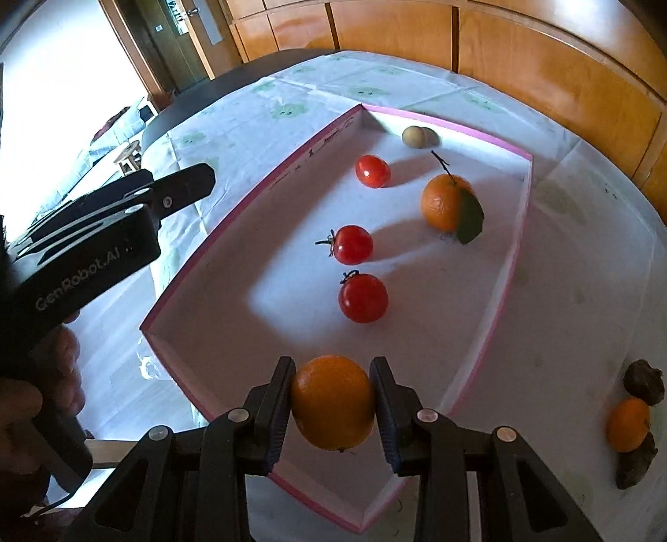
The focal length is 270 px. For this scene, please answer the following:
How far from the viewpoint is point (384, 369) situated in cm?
10.1

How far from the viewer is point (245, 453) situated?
0.060m

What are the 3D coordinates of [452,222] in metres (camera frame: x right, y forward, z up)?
(0.077, 0.163, 0.033)

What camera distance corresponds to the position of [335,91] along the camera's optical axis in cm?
34.9

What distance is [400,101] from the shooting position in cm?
29.8

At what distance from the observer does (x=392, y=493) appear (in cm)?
8.9

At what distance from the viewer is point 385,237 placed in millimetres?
188

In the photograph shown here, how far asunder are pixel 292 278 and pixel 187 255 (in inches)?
4.35

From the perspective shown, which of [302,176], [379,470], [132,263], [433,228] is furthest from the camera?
[302,176]

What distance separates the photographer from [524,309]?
14.6 centimetres

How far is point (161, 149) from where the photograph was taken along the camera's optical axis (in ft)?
1.252

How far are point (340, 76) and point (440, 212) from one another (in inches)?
14.97

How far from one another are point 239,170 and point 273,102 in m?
0.192

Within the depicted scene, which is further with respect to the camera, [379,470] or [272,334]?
[272,334]

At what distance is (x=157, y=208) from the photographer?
0.318 ft

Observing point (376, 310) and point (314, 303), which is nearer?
point (376, 310)

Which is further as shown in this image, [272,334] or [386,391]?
[272,334]

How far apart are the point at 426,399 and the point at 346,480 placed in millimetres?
64

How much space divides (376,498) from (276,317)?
0.127 meters

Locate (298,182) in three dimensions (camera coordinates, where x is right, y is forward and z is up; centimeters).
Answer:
(-3.1, 23.1, 7.9)

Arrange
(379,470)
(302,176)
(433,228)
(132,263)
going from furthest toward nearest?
(302,176)
(433,228)
(379,470)
(132,263)

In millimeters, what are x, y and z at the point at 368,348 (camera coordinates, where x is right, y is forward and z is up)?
(20, 151, -45)

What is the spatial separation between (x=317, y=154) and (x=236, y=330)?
0.558 feet
